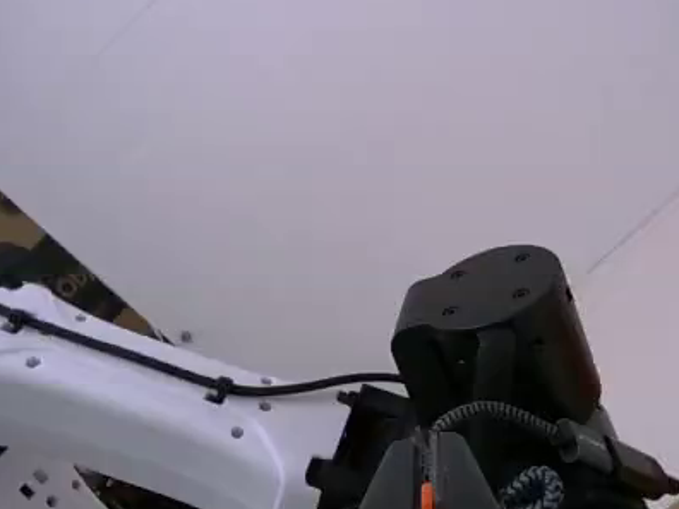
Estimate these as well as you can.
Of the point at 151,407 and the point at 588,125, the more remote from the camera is the point at 588,125.
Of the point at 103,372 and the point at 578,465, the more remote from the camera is the point at 103,372.
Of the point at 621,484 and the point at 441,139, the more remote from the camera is the point at 441,139.
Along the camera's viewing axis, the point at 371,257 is 85.3 cm out.
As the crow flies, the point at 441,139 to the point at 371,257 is 17.2 cm.
